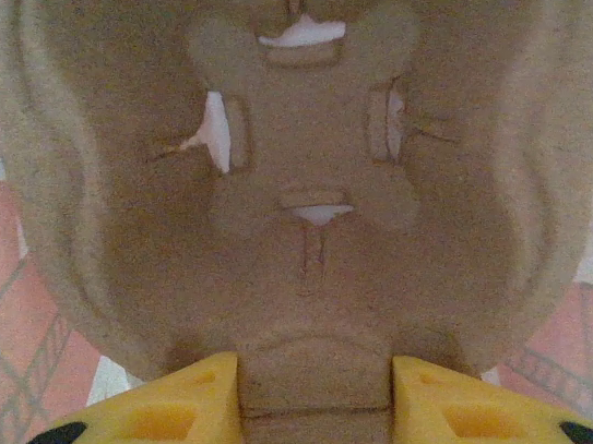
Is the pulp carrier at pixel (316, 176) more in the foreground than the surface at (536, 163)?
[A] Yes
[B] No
B
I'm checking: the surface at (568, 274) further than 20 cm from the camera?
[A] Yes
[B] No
B
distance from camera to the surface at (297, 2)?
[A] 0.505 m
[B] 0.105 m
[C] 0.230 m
B
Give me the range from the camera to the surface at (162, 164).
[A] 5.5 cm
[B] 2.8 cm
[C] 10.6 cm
C
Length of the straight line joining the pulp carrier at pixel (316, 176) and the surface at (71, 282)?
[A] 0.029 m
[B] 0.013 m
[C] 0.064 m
C
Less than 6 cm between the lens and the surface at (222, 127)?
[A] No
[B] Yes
A
